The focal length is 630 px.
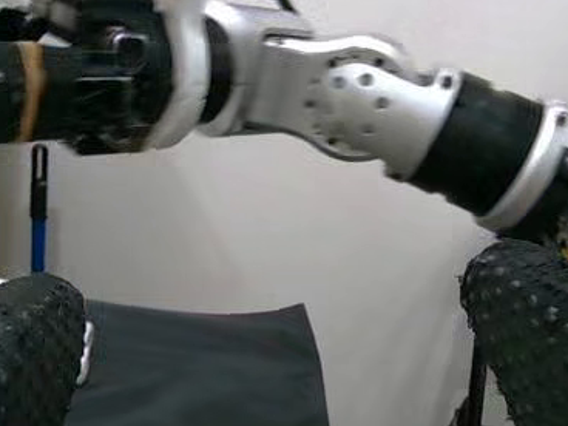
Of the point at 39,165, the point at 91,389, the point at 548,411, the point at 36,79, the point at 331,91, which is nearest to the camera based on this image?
the point at 548,411

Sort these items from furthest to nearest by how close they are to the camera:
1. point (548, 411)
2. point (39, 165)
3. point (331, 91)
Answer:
1. point (39, 165)
2. point (331, 91)
3. point (548, 411)

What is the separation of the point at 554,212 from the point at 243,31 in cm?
15.9

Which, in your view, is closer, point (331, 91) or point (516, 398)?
point (516, 398)

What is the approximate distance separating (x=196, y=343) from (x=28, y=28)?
10.83 inches

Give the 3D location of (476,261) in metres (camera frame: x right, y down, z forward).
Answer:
(0.031, 0.008, 0.104)

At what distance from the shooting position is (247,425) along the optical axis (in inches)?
15.29

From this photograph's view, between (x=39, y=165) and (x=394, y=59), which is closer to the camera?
(x=394, y=59)

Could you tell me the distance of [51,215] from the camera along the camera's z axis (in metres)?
0.85

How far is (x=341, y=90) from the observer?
0.927 ft

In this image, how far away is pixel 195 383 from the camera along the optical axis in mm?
418

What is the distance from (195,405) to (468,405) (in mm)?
573

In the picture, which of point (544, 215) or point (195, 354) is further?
point (195, 354)

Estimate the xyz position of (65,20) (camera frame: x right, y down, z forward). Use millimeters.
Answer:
(-82, -72, 231)

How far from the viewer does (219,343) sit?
470 millimetres

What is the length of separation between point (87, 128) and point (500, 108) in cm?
17.6

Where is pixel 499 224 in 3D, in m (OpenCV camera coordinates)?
(0.098, 0.005, 0.296)

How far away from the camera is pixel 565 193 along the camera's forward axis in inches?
11.20

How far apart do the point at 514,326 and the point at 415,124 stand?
201 mm

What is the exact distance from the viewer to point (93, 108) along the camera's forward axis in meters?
0.21

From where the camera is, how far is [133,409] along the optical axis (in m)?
0.38

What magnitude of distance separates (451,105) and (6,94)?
18.2 cm

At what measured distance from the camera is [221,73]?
0.27 metres
